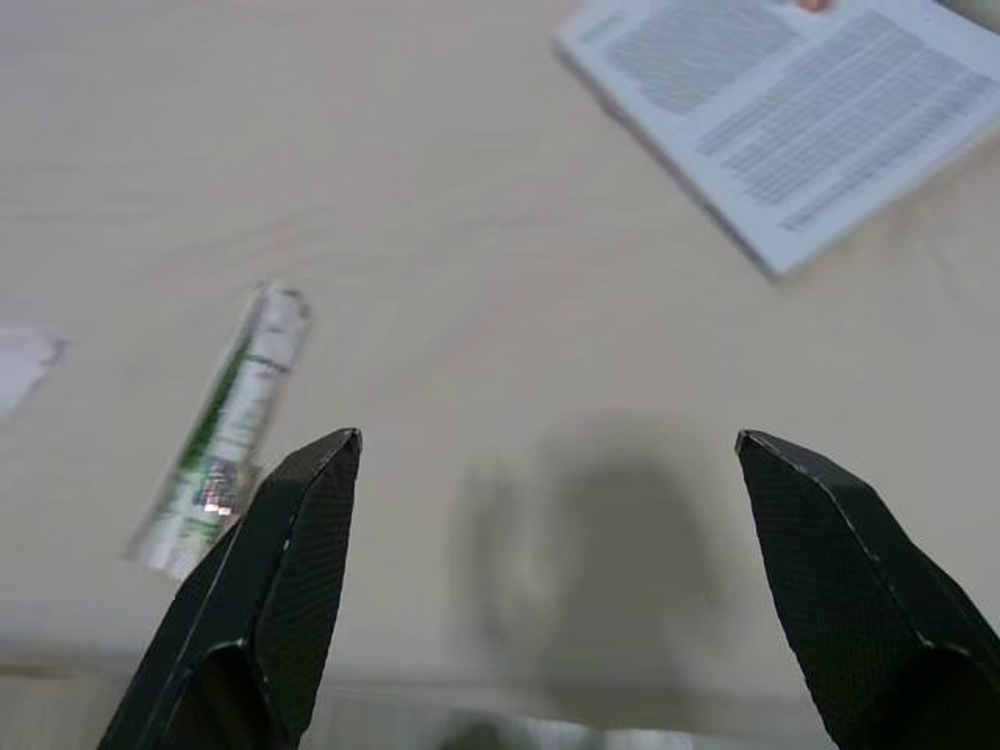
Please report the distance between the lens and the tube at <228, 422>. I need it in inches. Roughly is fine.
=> 12 in
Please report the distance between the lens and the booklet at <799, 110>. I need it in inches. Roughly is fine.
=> 12 in
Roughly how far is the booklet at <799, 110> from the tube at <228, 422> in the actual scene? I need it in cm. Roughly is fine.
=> 31 cm
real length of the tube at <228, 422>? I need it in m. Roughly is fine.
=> 0.14 m
